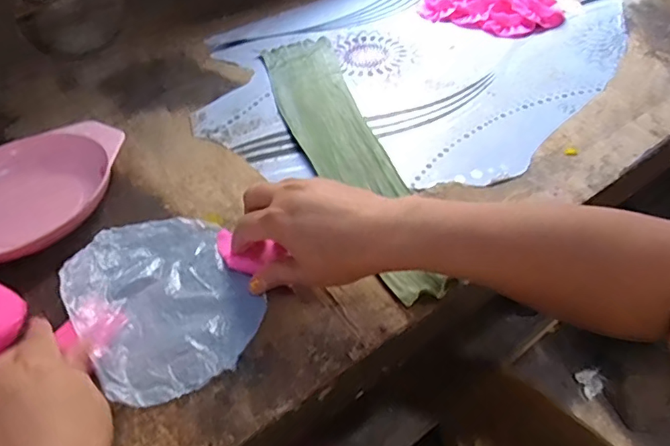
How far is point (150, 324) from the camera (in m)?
0.347
